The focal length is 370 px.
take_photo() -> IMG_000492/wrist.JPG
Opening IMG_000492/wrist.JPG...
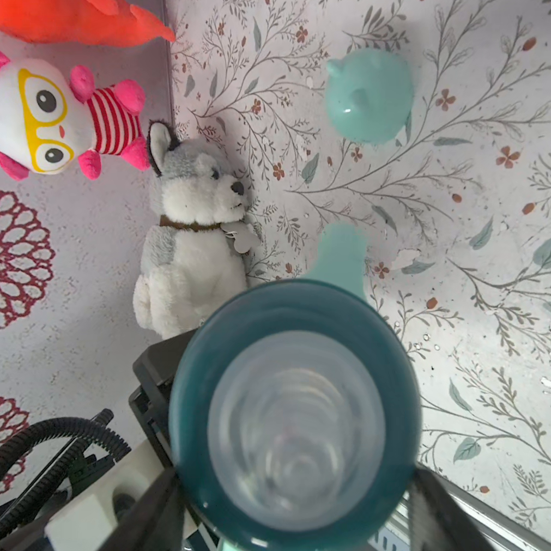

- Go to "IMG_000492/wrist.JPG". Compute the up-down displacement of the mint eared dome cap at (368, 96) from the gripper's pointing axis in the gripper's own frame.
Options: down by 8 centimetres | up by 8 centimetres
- up by 8 centimetres
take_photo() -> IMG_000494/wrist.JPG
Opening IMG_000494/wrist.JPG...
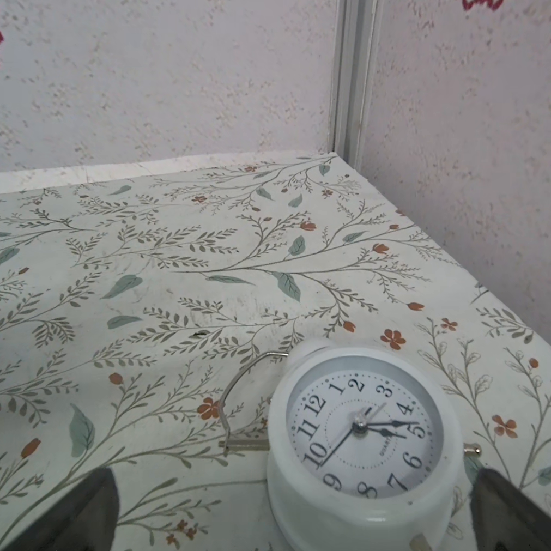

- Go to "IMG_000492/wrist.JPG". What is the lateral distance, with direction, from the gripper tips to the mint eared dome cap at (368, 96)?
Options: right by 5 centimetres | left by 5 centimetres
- right by 5 centimetres
